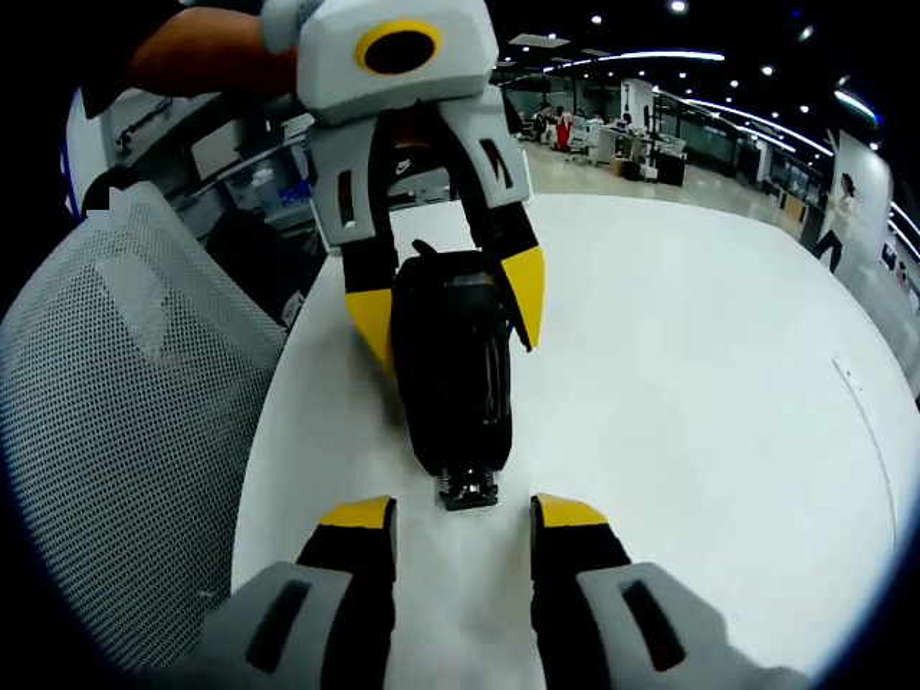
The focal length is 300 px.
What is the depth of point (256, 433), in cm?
16.9
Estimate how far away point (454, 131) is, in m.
0.10
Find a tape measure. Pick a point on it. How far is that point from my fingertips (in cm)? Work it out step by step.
Where the fingertips would meet: at (472, 494), depth ≈ 12.5 cm
Tape measure: at (453, 371), depth ≈ 10.8 cm
Ahead = object depth - fingertip depth = 10.8 - 12.5 = -1.7 cm
Right of the fingertips ≈ -0.8 cm
Down from the fingertips ≈ -5.6 cm
Total distance = sqrt(ahead^2 + right^2 + down^2) = sqrt((-1.7)^2 + (-0.8)^2 + (-5.6)^2) = 5.9 cm
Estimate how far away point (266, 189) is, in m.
0.84
